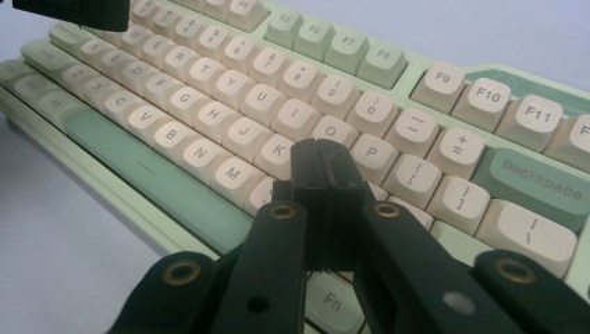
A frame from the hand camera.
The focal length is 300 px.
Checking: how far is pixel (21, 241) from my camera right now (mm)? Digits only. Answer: 148
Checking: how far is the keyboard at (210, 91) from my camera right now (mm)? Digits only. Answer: 151
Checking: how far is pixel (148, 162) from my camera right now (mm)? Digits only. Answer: 132
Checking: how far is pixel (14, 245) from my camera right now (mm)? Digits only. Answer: 147
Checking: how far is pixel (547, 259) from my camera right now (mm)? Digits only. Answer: 97
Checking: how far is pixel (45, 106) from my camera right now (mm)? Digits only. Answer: 153
